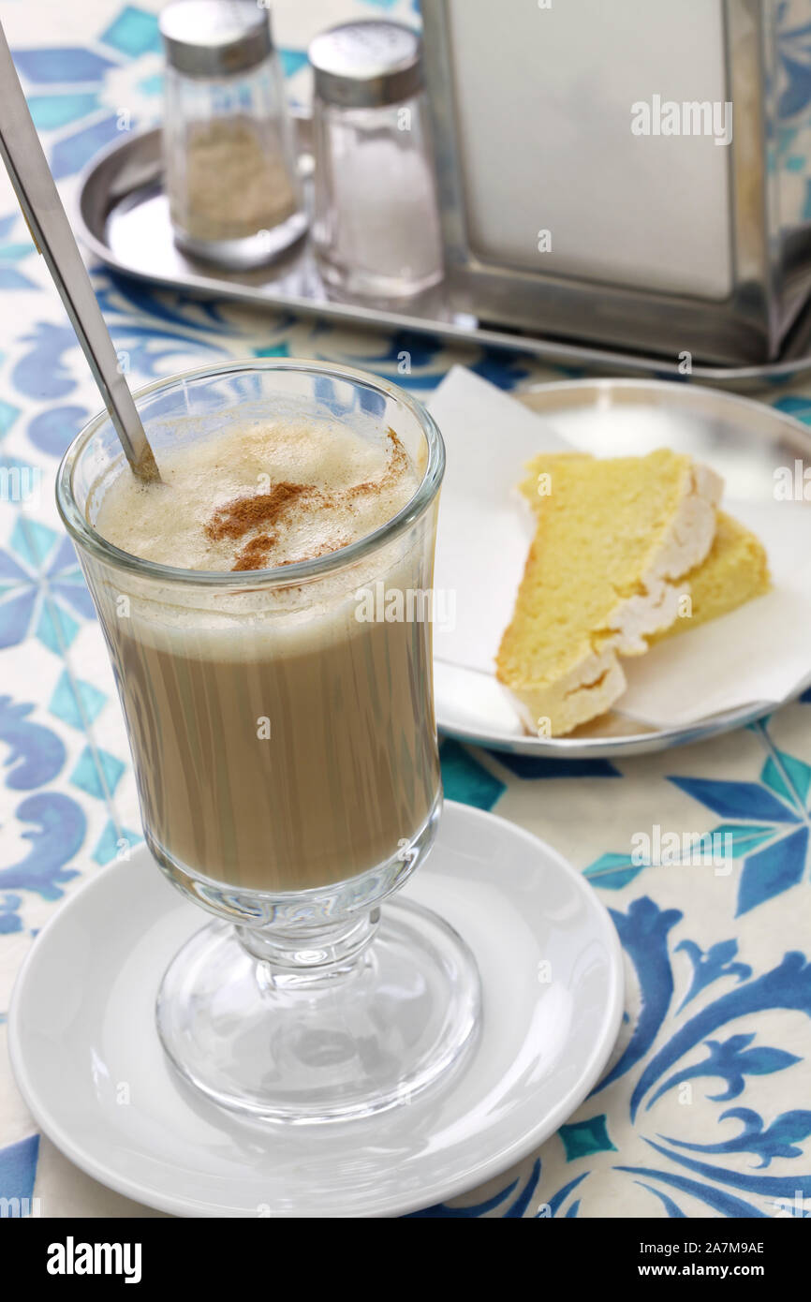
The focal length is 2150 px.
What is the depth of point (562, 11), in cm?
63.5
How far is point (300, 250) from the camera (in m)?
0.783
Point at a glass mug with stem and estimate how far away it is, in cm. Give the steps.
Location: (287, 766)
Opposite edges: (234, 364), (333, 1115)
Span in the image = √((333 - 234)² + (1115 - 364)²) = 757 px
Actual span ≈ 16.5 cm
Distance from the camera = focal length · actual span / span in the image = 2150 · 16.5 / 757 = 46.9 cm
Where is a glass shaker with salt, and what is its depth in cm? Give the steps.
Location: (374, 162)
Opposite edges: (363, 21), (384, 297)
Span in the image = √((384 - 363)² + (297 - 21)²) = 277 px
Actual span ≈ 9.3 cm
Distance from the camera = focal length · actual span / span in the image = 2150 · 9.3 / 277 = 72.2 cm
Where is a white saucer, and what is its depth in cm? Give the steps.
Location: (353, 1158)
Opposite edges: (20, 1085), (618, 1001)
Span in the image = √((618 - 20)² + (1085 - 1001)²) = 604 px
Actual span ≈ 13.6 cm
Distance from the camera = focal length · actual span / span in the image = 2150 · 13.6 / 604 = 48.4 cm
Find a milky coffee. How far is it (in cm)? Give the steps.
Location: (271, 661)
Opposite edges: (251, 423), (294, 888)
Span in the image = √((294 - 251)² + (888 - 423)²) = 467 px
Actual span ≈ 9.9 cm
Distance from the camera = focal length · actual span / span in the image = 2150 · 9.9 / 467 = 45.6 cm
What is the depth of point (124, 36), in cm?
96.1
